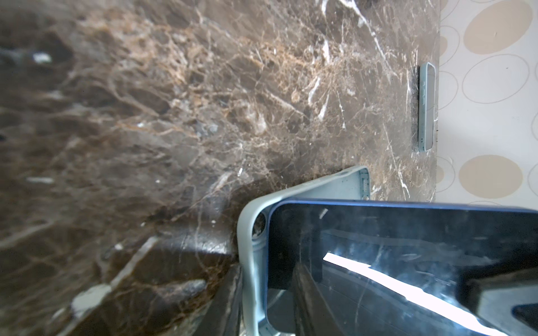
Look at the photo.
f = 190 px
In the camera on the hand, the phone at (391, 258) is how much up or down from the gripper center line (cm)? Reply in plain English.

Move 0.9 cm up.

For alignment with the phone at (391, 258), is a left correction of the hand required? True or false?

false

